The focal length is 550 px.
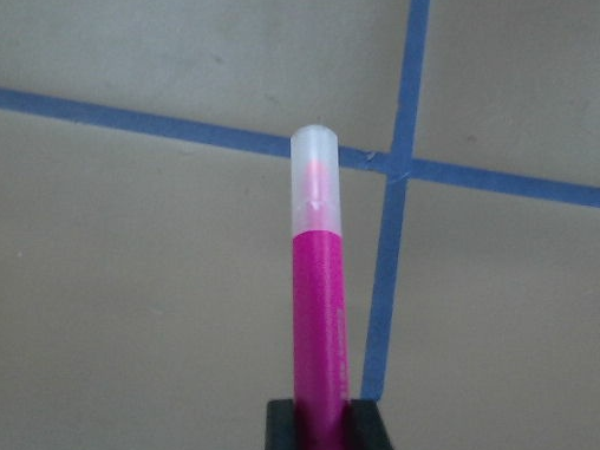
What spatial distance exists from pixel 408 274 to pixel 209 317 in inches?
3.58

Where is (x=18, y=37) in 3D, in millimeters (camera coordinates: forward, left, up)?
(257, 133, 89)

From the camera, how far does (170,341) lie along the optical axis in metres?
0.24

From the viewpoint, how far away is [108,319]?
235 millimetres

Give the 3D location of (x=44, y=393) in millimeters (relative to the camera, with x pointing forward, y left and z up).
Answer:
(228, 108, -72)

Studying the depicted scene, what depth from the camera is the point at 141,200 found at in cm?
24.7

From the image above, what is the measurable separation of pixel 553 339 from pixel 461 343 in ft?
0.14

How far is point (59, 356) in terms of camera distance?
23.1 centimetres

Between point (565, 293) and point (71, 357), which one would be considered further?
point (565, 293)

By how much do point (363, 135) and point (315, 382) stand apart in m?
0.14

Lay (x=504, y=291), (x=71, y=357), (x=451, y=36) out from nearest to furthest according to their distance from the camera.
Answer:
(x=71, y=357)
(x=504, y=291)
(x=451, y=36)

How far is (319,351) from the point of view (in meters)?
0.15

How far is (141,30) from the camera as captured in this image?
26.3 cm

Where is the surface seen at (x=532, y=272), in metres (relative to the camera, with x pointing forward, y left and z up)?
(0.255, -0.106, -0.022)

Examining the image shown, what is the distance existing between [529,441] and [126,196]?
20.8 centimetres

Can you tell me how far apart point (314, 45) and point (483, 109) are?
0.285 feet

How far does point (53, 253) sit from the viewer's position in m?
0.24

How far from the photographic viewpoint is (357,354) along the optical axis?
0.24 meters

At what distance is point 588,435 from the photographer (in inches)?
9.55

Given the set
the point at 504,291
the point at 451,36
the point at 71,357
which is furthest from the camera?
the point at 451,36

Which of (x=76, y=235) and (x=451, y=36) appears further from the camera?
(x=451, y=36)

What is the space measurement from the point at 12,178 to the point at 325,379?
0.18 m

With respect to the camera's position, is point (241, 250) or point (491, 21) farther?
point (491, 21)
